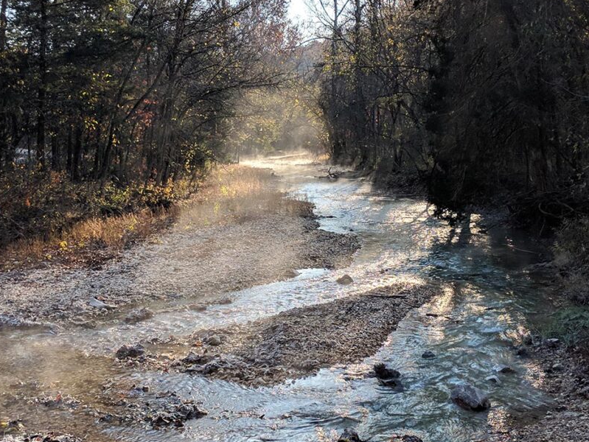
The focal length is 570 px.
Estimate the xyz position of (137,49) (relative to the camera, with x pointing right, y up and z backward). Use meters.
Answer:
(-4.77, 5.20, -17.22)

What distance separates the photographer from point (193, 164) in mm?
24518

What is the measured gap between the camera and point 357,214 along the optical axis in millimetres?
21310

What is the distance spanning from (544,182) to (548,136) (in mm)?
1161

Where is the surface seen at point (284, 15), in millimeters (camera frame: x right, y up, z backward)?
(-435, 8695, -23968)

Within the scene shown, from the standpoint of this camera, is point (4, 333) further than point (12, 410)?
Yes

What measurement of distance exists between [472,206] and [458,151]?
2.53 metres

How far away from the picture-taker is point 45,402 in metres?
5.87

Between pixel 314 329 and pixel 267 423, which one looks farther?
pixel 314 329

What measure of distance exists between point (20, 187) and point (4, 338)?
22.9 ft

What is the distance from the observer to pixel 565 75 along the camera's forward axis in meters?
11.8

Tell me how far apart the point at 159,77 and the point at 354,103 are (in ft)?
62.0

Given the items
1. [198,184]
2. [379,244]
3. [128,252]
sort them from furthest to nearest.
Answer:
[198,184]
[379,244]
[128,252]

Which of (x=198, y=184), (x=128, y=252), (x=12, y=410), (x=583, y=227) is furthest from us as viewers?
(x=198, y=184)

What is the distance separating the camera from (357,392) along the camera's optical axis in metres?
6.47

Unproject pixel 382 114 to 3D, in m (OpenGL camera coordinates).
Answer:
(5.42, 6.52, -34.64)

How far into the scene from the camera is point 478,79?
45.0 feet

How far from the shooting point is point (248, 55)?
67.1ft

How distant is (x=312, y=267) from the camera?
13012 millimetres

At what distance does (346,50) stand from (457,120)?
13.0m

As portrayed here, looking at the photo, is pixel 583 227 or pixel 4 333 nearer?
pixel 4 333

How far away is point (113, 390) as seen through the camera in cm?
629

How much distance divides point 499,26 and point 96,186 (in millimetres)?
12024
